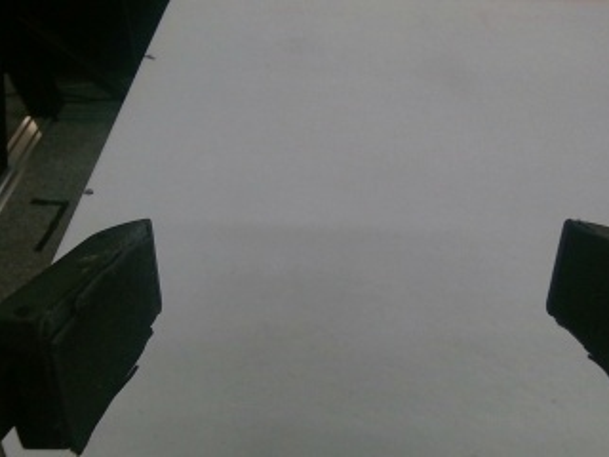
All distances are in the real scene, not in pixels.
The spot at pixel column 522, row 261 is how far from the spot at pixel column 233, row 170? ~5.9 inches
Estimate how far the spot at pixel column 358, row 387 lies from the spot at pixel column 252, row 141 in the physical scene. ~5.6 inches
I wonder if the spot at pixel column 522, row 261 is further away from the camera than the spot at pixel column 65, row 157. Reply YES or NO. NO
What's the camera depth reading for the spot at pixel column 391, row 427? ~6.0 inches
